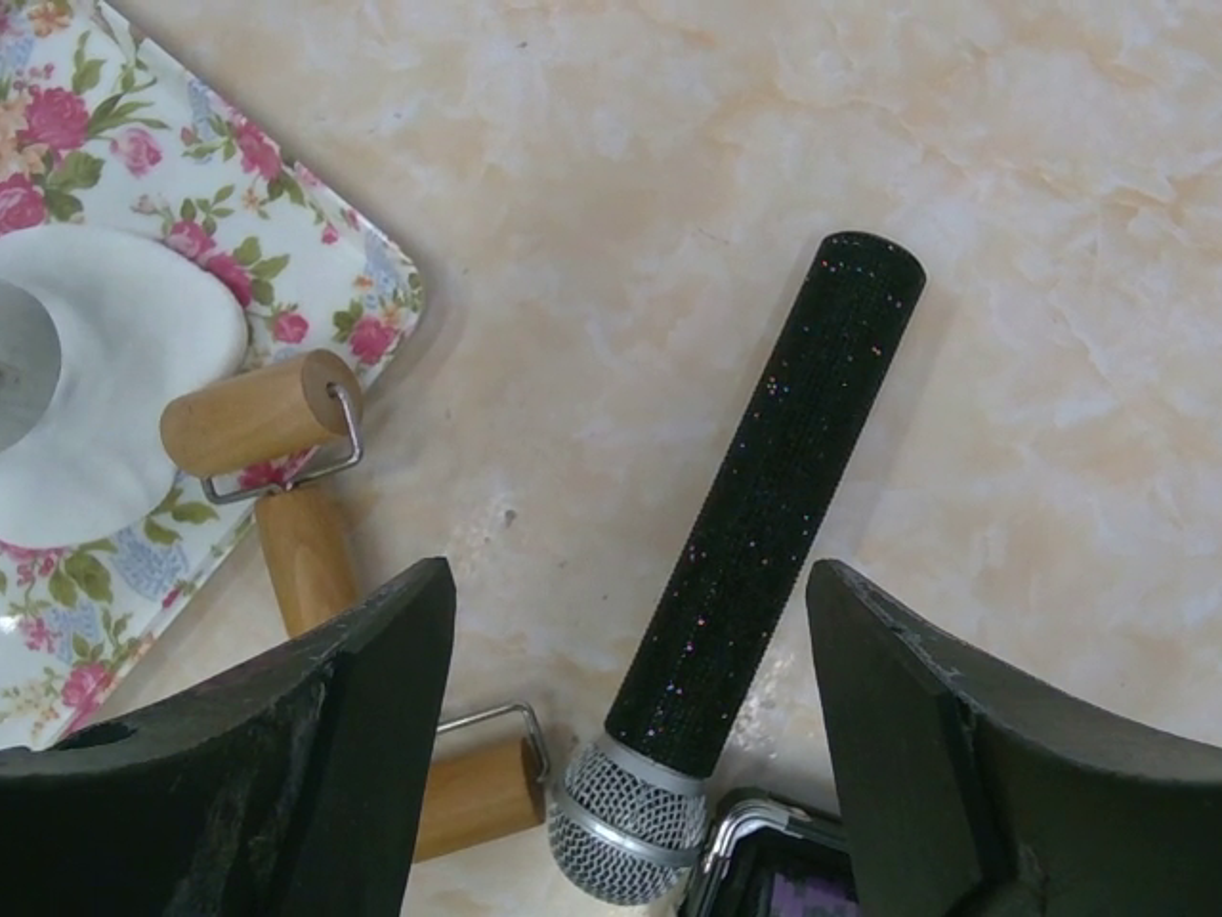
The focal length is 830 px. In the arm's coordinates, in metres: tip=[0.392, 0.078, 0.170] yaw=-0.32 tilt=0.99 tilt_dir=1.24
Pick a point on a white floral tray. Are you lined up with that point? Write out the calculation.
White floral tray: pixel (31, 119)
Going straight down, the gripper lands at: (633, 570)
Error right in the picture ≈ -0.231 m
Error up in the picture ≈ 0.169 m
Picture right, in the arm's axes = (cos(yaw), sin(yaw)) = (cos(-0.32), sin(-0.32)) = (0.949, -0.315)
Picture up, in the arm's axes = (-sin(yaw), cos(yaw)) = (0.315, 0.949)
Move = error right * picture right + error up * picture up = -0.231 * (0.949, -0.315) + 0.169 * (0.315, 0.949) = (-0.166, 0.233) m
Goal = tip + move = (0.392, 0.078) + (-0.166, 0.233) = (0.226, 0.311) m
Length of the move = sqrt((-0.166)^2 + 0.233^2) = 0.286 m
Lined up (within 0.02 m)? 0.286 >= 0.02, so no
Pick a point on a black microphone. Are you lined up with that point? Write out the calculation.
Black microphone: pixel (627, 810)
Going straight down, the gripper lands at: (633, 570)
Error right in the picture ≈ -0.002 m
Error up in the picture ≈ -0.071 m
Picture right, in the arm's axes = (cos(yaw), sin(yaw)) = (cos(-0.32), sin(-0.32)) = (0.949, -0.315)
Picture up, in the arm's axes = (-sin(yaw), cos(yaw)) = (0.315, 0.949)
Move = error right * picture right + error up * picture up = -0.002 * (0.949, -0.315) + (-0.071) * (0.315, 0.949) = (-0.024, -0.067) m
Goal = tip + move = (0.392, 0.078) + (-0.024, -0.067) = (0.368, 0.011) m
Length of the move = sqrt((-0.024)^2 + (-0.067)^2) = 0.071 m
Lined up (within 0.02 m)? 0.071 >= 0.02, so no
